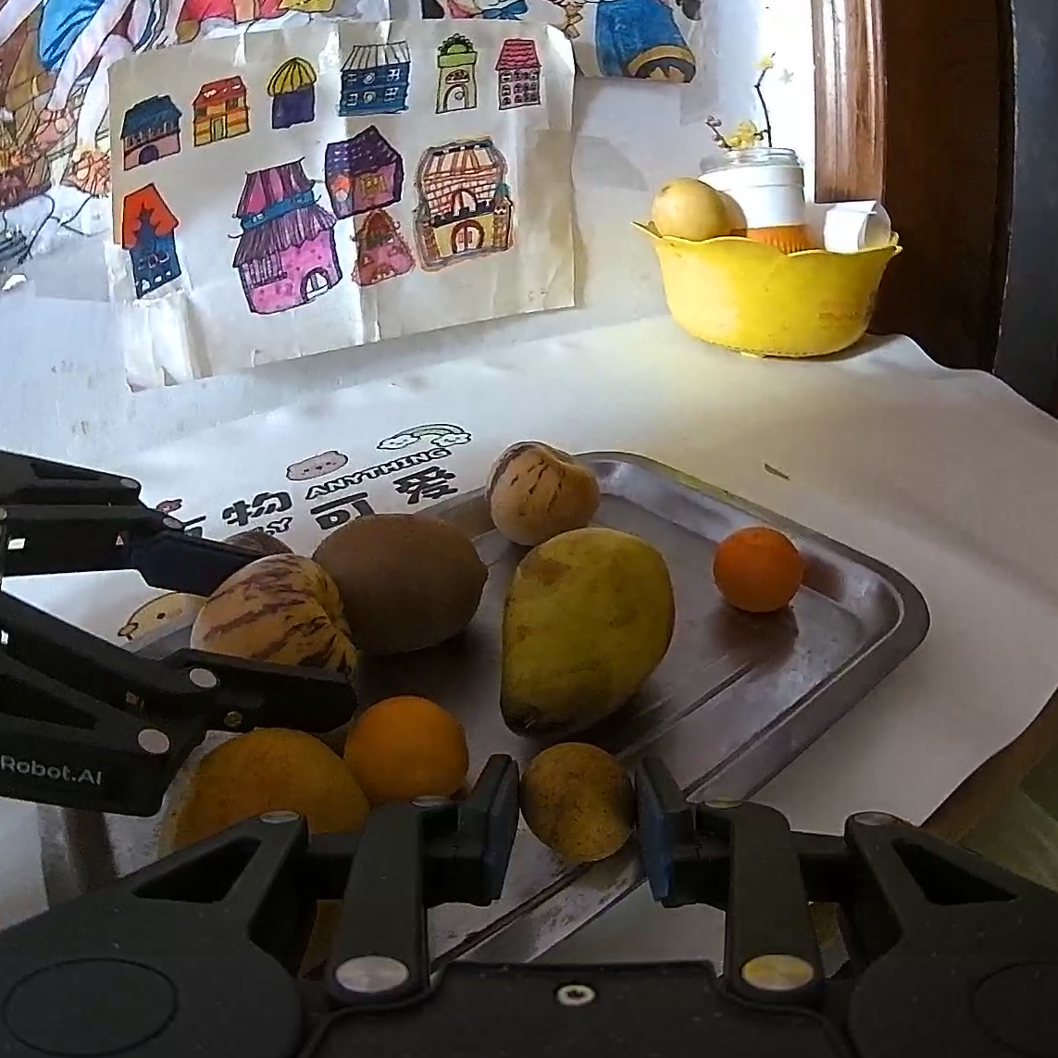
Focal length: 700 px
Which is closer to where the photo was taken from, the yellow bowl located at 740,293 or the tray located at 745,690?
That would be the tray.

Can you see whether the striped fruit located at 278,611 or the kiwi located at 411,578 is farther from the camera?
Probably the kiwi.

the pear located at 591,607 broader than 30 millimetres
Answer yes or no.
Yes.

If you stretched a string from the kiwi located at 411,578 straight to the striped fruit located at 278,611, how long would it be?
approx 55 millimetres

